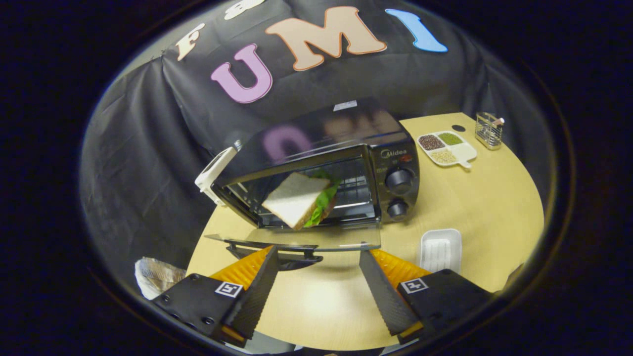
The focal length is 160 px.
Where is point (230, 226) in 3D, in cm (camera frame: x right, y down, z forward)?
(-32.1, 17.0, 49.5)

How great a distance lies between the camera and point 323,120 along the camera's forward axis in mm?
288

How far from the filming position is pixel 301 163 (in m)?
0.208

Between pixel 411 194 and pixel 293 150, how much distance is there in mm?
190

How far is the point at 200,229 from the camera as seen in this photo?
720 mm

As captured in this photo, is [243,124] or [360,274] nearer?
[360,274]

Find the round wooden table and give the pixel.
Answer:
(494, 198)

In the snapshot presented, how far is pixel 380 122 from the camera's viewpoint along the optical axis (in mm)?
206

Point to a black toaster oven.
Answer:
(346, 163)

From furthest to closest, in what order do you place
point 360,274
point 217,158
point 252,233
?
point 217,158, point 252,233, point 360,274

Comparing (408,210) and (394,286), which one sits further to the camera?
(408,210)

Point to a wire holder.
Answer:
(488, 130)

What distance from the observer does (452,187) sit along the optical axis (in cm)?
28.1

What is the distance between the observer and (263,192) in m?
0.386

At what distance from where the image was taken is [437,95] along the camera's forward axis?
444 mm

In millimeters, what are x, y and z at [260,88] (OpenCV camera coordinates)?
(-264, -483, 554)

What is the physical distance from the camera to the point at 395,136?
16.7 cm

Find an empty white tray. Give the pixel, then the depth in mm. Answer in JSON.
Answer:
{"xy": [440, 249], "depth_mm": 203}

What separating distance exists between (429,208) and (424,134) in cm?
33.1

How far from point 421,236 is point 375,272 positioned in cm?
22.6

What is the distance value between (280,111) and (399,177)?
25.88 inches

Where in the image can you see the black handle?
[295, 263]
